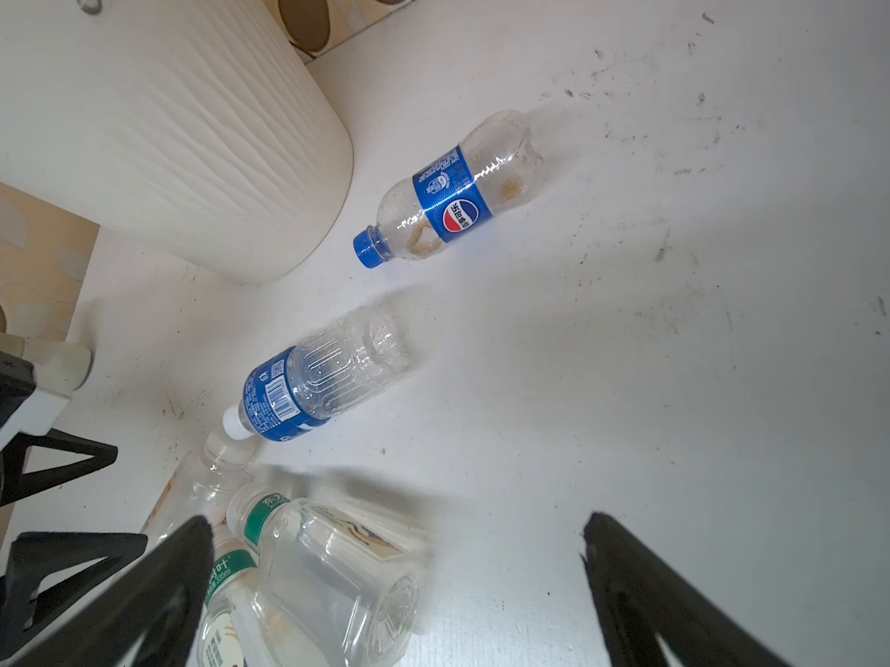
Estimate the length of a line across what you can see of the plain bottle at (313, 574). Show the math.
Real span ~ 15.7 cm
Opposite edges: (228, 521), (410, 635)
Span in pixels = sqrt((410 - 228)**2 + (635 - 521)**2) = 215 px
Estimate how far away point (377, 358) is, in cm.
27.2
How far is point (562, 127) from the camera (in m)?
0.30
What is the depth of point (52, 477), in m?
0.30
